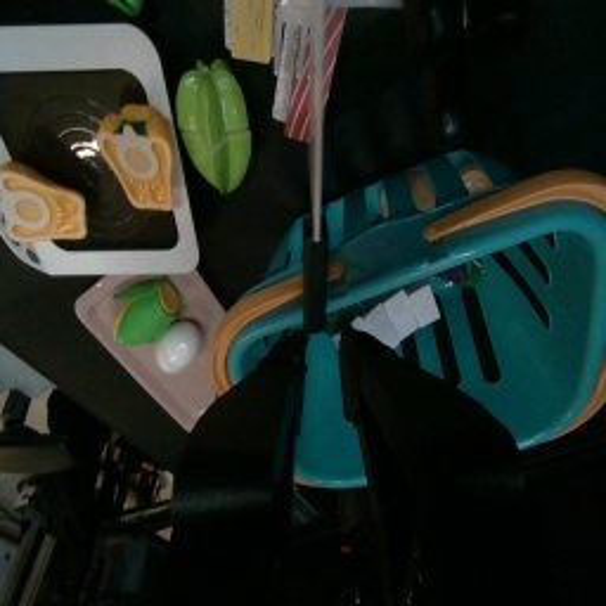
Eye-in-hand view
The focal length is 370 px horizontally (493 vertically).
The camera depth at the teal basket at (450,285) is 37.3 centimeters.
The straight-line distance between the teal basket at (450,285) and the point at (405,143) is 12.5 centimeters.
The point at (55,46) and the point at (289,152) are 17.0 centimeters apart.
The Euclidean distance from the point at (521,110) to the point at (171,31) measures 27.1 centimeters.
